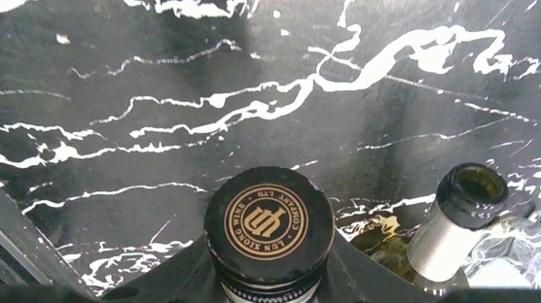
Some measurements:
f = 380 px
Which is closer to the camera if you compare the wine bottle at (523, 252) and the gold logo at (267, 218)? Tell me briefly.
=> The gold logo is nearer.
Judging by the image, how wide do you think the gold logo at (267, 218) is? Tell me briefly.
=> 2.0 cm, roughly.
